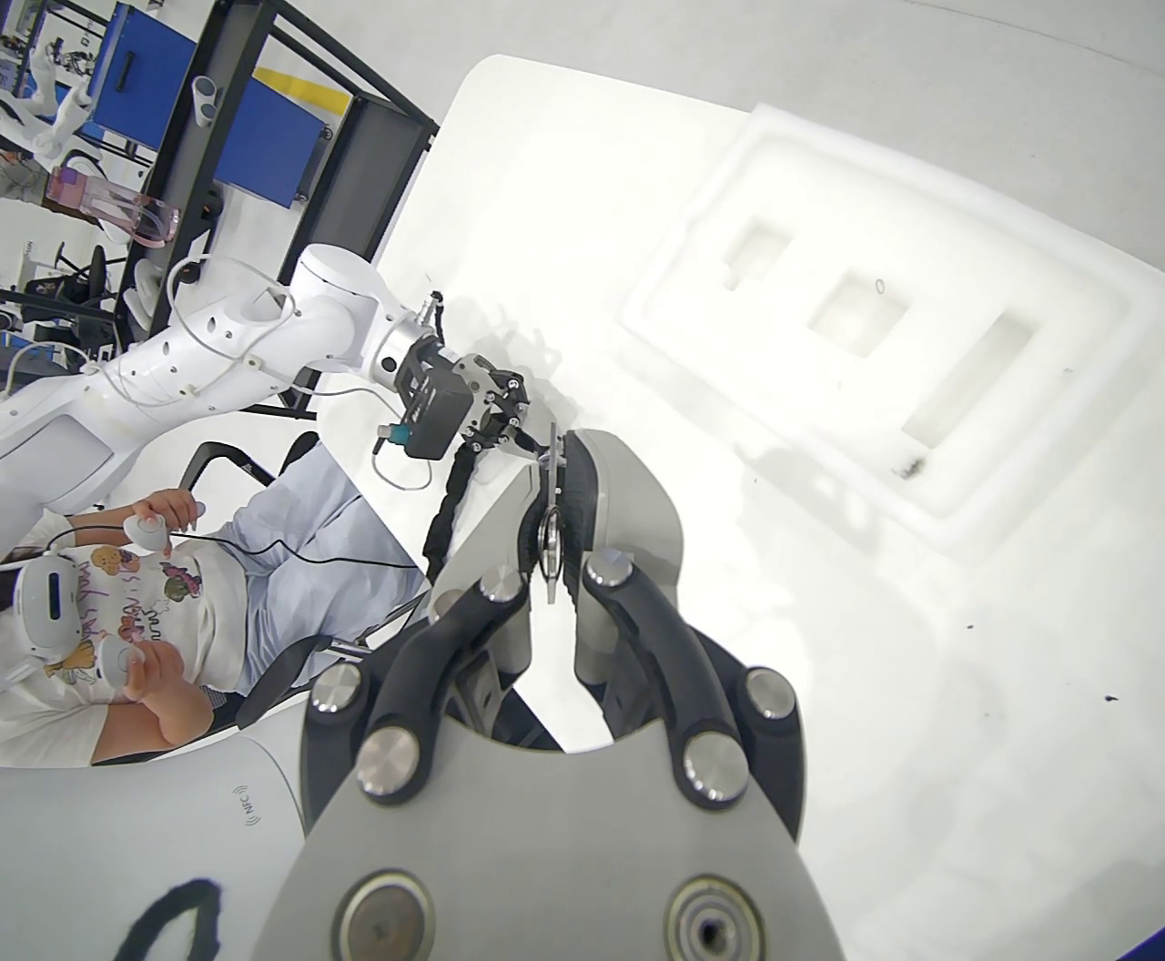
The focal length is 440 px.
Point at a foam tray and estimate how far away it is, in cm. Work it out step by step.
Position in the image: (819, 175)
Edges: (810, 458), (989, 189)
Span in the image = √((989 − 810)² + (458 − 189)²) = 323 px
Actual span ≈ 21.3 cm
Distance from the camera = focal length × actual span / span in the image = 440 × 21.3 / 323 = 29.0 cm
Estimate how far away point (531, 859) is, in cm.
4.9
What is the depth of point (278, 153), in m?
1.740
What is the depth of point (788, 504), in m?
0.353
